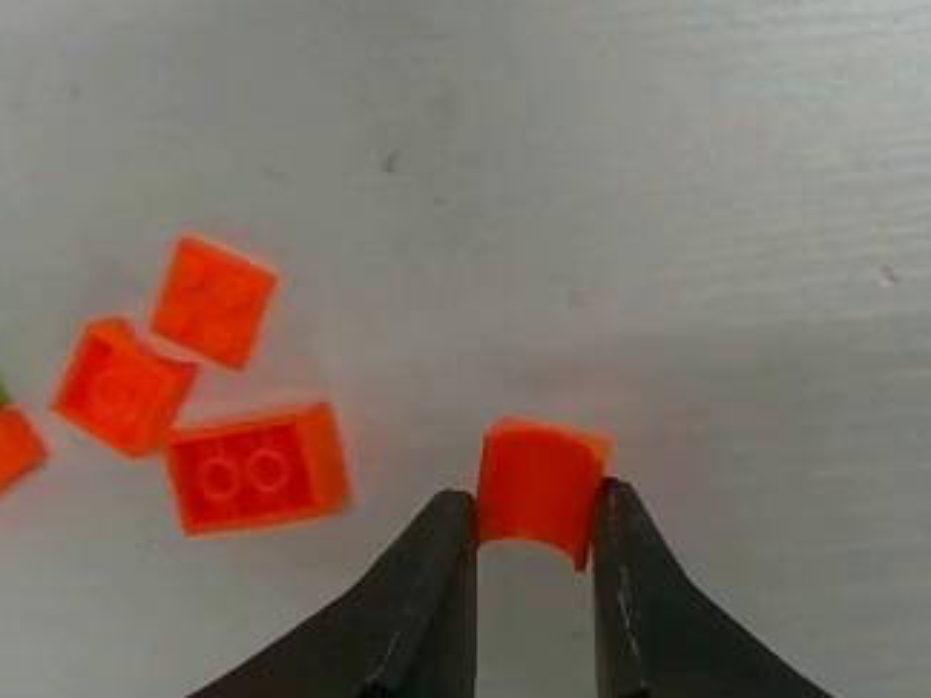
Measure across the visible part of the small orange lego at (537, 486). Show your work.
True size ≈ 1.6 cm
Opposite edges: (526, 541), (551, 426)
Size in the image = √((551 - 526)² + (541 - 426)²) = 118 px
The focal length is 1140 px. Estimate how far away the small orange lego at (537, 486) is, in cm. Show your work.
Depth = focal length · true size / size in the image = 1140 · 1.6 / 118 = 15.5 cm
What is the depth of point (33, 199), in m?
0.178
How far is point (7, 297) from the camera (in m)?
0.181
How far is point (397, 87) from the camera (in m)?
0.165
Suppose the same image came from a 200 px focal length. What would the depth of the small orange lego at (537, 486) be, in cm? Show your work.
Depth = focal length · true size / size in the image = 200 · 1.6 / 118 = 2.7 cm
